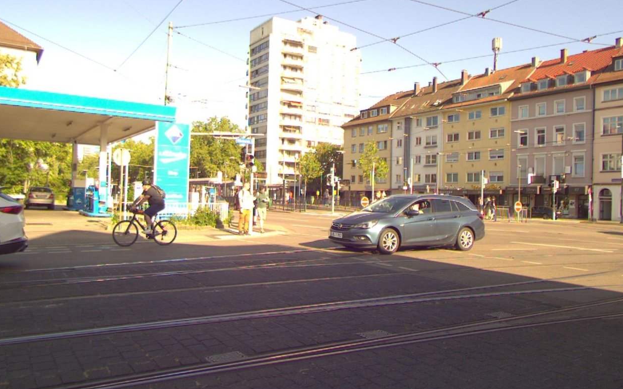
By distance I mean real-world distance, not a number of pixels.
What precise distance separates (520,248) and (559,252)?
917mm

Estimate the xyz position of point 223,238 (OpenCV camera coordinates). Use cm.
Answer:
(-266, 127, 1454)

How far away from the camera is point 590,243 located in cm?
1582

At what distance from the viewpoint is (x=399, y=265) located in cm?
958

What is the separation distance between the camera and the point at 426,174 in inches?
3057

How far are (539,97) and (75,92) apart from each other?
56.2 m

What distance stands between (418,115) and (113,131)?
188ft

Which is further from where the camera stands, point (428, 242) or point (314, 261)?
point (428, 242)

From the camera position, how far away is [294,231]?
58.8 feet

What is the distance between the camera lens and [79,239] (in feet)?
44.5

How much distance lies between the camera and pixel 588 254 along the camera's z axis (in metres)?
12.9

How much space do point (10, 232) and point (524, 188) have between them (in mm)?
63330

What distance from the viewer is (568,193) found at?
58750mm

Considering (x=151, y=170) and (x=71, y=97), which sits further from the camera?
(x=71, y=97)

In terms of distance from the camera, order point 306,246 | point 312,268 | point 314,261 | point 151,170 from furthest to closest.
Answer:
1. point 151,170
2. point 306,246
3. point 314,261
4. point 312,268

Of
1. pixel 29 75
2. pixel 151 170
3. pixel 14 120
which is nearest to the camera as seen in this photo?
pixel 151 170

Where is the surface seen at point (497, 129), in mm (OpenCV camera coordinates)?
(24232, -8228, 66689)

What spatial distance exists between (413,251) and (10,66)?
191ft

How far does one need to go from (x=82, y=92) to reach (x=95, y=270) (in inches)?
611

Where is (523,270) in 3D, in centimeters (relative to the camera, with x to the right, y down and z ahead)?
(395, 137, 958)

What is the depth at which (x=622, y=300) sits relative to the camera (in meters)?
7.12

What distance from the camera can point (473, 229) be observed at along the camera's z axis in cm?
1399

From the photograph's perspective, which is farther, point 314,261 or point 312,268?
point 314,261
